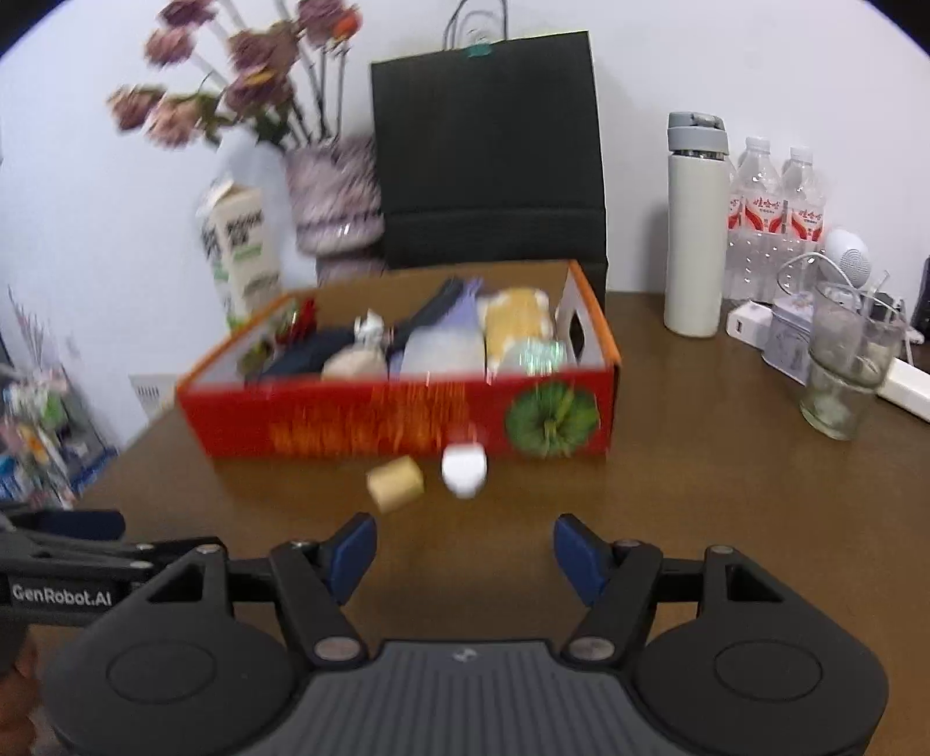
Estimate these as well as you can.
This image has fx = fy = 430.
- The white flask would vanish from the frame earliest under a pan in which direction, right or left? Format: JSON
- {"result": "left"}
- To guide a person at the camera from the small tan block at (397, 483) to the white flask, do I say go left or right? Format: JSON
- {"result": "right"}
